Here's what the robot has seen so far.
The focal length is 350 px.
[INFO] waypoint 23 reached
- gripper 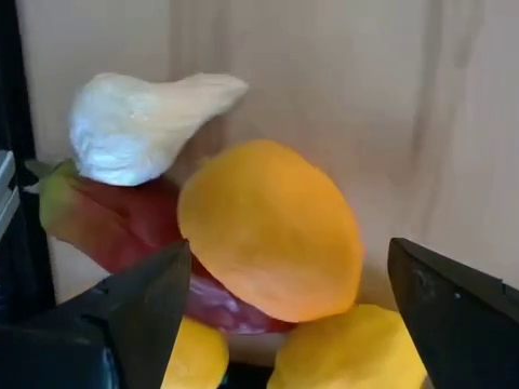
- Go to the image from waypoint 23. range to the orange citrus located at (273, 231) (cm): 11.4
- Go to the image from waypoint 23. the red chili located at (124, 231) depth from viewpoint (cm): 13.6
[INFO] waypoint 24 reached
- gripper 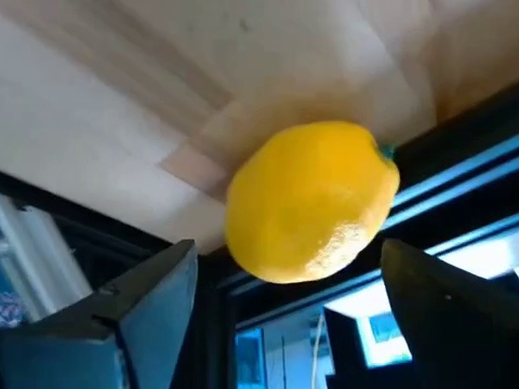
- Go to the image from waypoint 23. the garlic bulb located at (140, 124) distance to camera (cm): 12.1
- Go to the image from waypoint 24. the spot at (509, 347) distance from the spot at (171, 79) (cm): 11.1
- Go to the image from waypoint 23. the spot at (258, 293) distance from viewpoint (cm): 11.7
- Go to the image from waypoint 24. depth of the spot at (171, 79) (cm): 11.4
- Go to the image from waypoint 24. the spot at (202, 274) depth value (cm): 19.6
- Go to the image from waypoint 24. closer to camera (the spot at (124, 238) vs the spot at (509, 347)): spot at (509, 347)
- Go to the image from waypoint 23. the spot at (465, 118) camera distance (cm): 13.6
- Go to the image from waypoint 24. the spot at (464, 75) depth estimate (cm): 11.7
